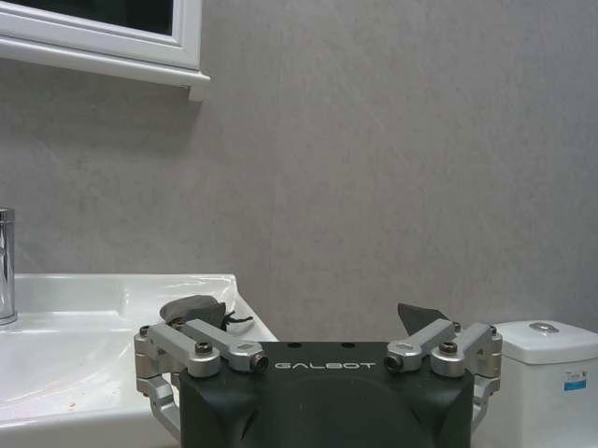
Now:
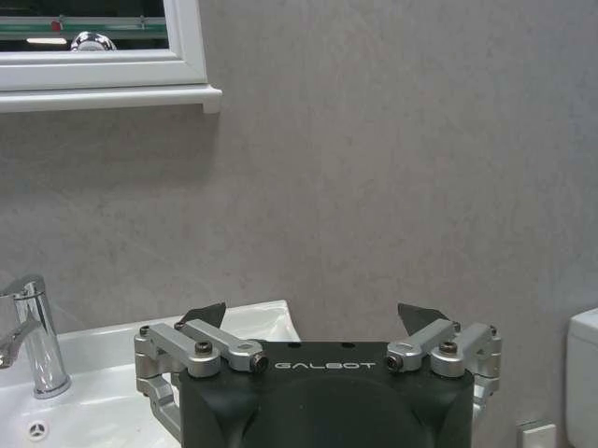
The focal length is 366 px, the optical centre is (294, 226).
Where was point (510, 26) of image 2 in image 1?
[444, 83]
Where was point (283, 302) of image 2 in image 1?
[232, 276]
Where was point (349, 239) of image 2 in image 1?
[298, 230]
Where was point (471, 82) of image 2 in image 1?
[411, 119]
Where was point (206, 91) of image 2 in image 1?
[197, 76]
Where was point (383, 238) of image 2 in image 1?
[327, 234]
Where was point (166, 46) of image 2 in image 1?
[169, 33]
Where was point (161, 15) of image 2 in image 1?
[169, 9]
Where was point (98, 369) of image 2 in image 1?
[46, 311]
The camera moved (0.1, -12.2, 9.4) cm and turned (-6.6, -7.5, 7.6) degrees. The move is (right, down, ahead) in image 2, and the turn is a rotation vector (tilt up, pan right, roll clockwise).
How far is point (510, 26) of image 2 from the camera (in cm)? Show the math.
Match in image 1: (444, 83)
Lens distortion: small
With the camera's turn undone = (444, 83) rotated by (6.6, 7.5, -7.6) degrees = (488, -4)
Disparity in y = -4 - 26 = -30 px
Pixels from centre = -4 - 226 = -230 px
Depth = (focal length · move down - pixels from centre · move ahead) / disparity = (366 · (-12.2) - (-230) · 9.4) / (-30) = (-4465.2 - (-2162)) / (-30) = -2303.2 / (-30) = 76.8 cm
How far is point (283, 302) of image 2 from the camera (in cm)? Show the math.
Match in image 1: (232, 276)
Lens distortion: small
With the camera's turn undone = (232, 276) rotated by (6.6, 7.5, -7.6) degrees = (285, 238)
Disparity in y = 238 - 302 = -64 px
Pixels from centre = 238 - 226 = 12 px
Depth = (focal length · move down - pixels from centre · move ahead) / disparity = (366 · (-12.2) - 12 · 9.4) / (-64) = (-4465.2 - 112.8) / (-64) = -4578 / (-64) = 71.5 cm
